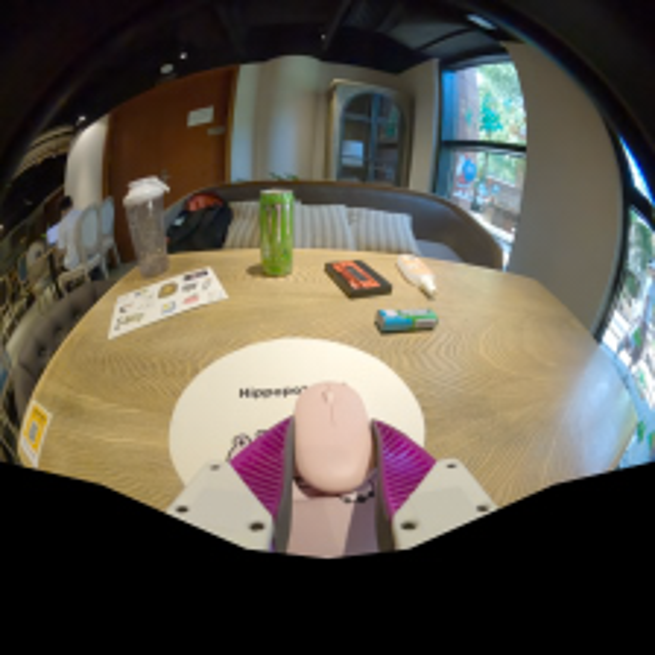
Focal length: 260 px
Give the pixel coordinates of a dark flat box.
(358, 279)
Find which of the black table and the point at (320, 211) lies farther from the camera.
Not in this picture
Please determine how far apart the point at (478, 206) and the point at (159, 159) are. Answer in centimeters.
333.0
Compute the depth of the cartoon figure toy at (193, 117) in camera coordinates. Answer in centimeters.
Cartoon figure toy not visible
Locate a round white mat with one point.
(250, 387)
